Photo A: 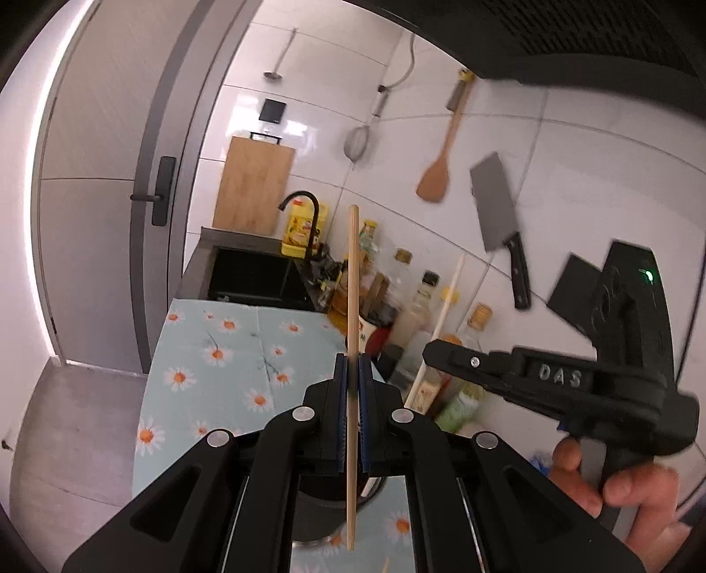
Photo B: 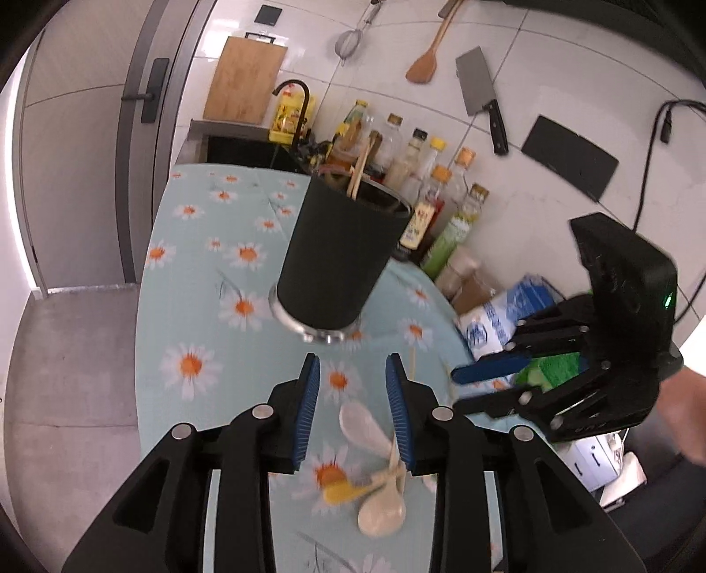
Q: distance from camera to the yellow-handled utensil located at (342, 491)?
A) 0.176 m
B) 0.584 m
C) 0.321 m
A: A
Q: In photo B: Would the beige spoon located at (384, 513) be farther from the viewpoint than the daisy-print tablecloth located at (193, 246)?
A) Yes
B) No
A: B
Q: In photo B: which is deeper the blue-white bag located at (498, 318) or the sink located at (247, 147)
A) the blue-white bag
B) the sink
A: B
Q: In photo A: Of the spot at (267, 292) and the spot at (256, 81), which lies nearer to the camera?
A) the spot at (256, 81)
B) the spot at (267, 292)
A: A
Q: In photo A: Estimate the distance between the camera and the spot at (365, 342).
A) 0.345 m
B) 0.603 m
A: B
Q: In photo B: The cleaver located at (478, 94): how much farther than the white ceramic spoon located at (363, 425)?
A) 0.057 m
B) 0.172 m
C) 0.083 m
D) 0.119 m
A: B
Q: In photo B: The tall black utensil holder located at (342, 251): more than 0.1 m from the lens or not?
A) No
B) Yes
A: B
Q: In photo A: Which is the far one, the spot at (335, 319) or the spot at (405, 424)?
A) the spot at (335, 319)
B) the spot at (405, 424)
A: A
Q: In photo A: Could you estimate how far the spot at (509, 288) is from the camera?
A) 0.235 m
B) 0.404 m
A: B
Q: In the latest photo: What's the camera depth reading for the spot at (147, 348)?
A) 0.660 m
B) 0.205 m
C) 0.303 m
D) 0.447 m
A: B
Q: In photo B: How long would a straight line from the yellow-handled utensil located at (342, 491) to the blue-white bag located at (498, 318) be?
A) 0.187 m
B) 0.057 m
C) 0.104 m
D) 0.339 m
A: D
